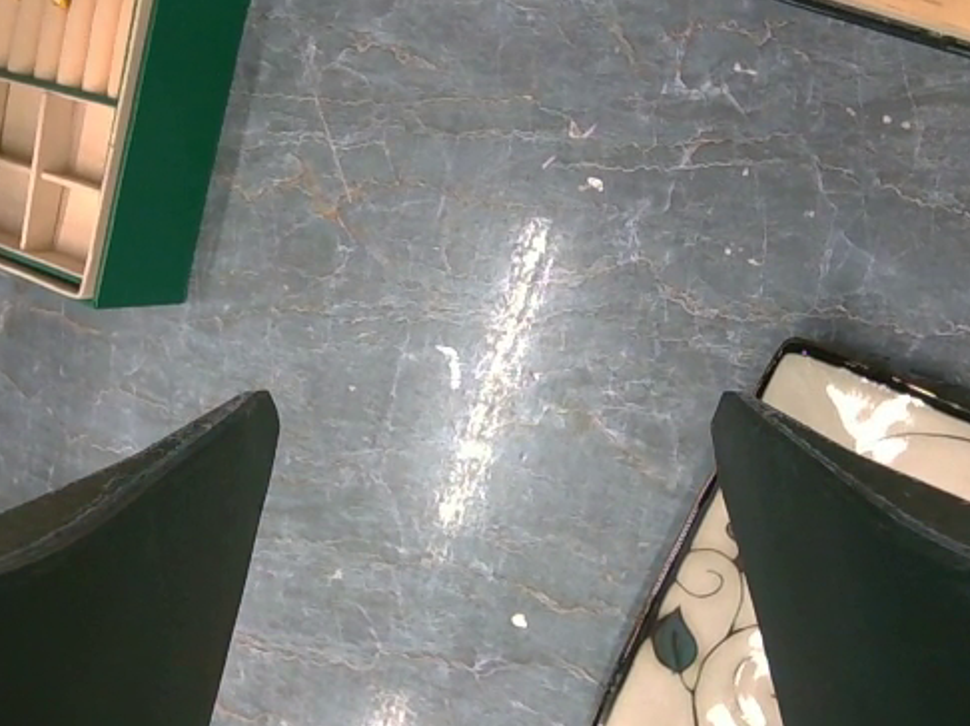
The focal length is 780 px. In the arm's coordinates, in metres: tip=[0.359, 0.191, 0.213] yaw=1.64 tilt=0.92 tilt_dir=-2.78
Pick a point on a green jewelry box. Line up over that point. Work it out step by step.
Green jewelry box: pixel (52, 50)
Spot straight below the gripper: (662, 349)
Error right in the picture ≈ -0.281 m
Error up in the picture ≈ 0.145 m
Picture right, in the arm's axes = (cos(yaw), sin(yaw)) = (cos(1.64), sin(1.64)) = (-0.069, 0.998)
Picture up, in the arm's axes = (-sin(yaw), cos(yaw)) = (-0.998, -0.069)
Move = error right * picture right + error up * picture up = -0.281 * (-0.069, 0.998) + 0.145 * (-0.998, -0.069) = (-0.125, -0.290) m
New position = tip + move = (0.359, 0.191) + (-0.125, -0.290) = (0.234, -0.099) m
Length of the move = sqrt((-0.125)^2 + (-0.290)^2) = 0.316 m
Lined up before moving (within 0.02 m)? 0.316 >= 0.02, so no
